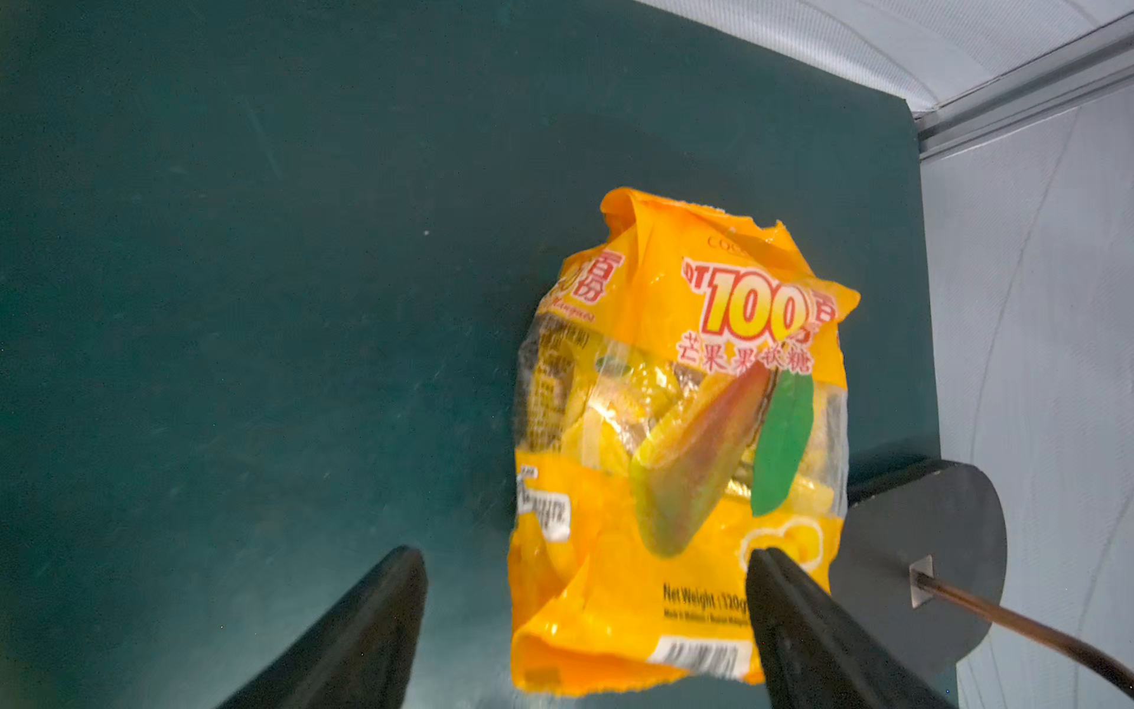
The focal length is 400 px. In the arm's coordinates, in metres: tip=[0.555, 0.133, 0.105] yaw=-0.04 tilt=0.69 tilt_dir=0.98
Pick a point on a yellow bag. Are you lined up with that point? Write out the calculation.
Yellow bag: at (676, 429)
Where the gripper would land if it went straight down: (547, 538)
Offset right in the picture ~ 0.042 m
Offset up in the picture ~ 0.029 m
Picture right, in the arm's axes = (cos(yaw), sin(yaw)) = (cos(-0.04), sin(-0.04)) = (0.999, -0.040)
Picture up, in the arm's axes = (-sin(yaw), cos(yaw)) = (0.040, 0.999)
Move = offset right * picture right + offset up * picture up = 0.042 * (0.999, -0.040) + 0.029 * (0.040, 0.999) = (0.043, 0.027) m
New position = tip + move = (0.555, 0.133) + (0.043, 0.027) = (0.598, 0.160) m
Length of the move = sqrt(0.043**2 + 0.027**2) = 0.051 m
Lined up (within 0.02 m)? 0.051 >= 0.02, so no
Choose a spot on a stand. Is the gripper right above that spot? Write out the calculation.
Stand: at (919, 522)
Where the gripper would land if it went straight down: (547, 538)
Offset right in the picture ~ 0.264 m
Offset up in the picture ~ -0.036 m (measured parallel to the ground, though from here the point appears above the landing spot)
Picture right, in the arm's axes = (cos(yaw), sin(yaw)) = (cos(-0.04), sin(-0.04)) = (0.999, -0.040)
Picture up, in the arm's axes = (-sin(yaw), cos(yaw)) = (0.040, 0.999)
Move = offset right * picture right + offset up * picture up = 0.264 * (0.999, -0.040) + (-0.036) * (0.040, 0.999) = (0.262, -0.047) m
New position = tip + move = (0.555, 0.133) + (0.262, -0.047) = (0.817, 0.086) m
Length of the move = sqrt(0.262**2 + (-0.047)**2) = 0.266 m
Lined up (within 0.02 m)? 0.266 >= 0.02, so no
